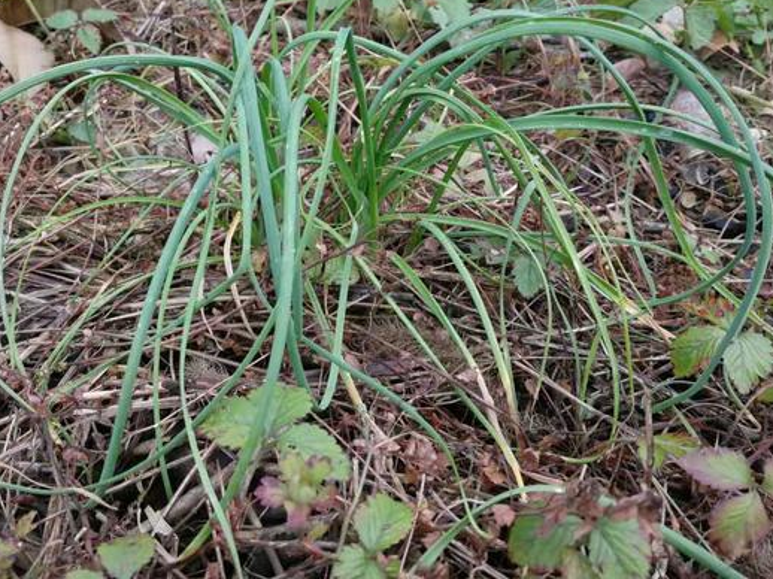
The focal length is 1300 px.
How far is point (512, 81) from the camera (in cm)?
91.7
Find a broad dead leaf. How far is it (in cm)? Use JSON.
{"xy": [44, 3], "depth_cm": 96.5}
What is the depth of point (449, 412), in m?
0.696
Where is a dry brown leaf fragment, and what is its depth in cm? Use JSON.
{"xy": [12, 45], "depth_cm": 93.1}
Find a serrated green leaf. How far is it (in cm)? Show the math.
Location: (246, 414)
Edges: (205, 432), (309, 396)
Size in pixels = sqrt((309 - 205)^2 + (432 - 396)^2) = 110 px
Physical size: about 5.2 cm
Distance from the camera = focal length * physical size / size in pixels = 1300 * 5.2 / 110 = 61.5 cm
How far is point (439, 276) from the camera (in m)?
0.747
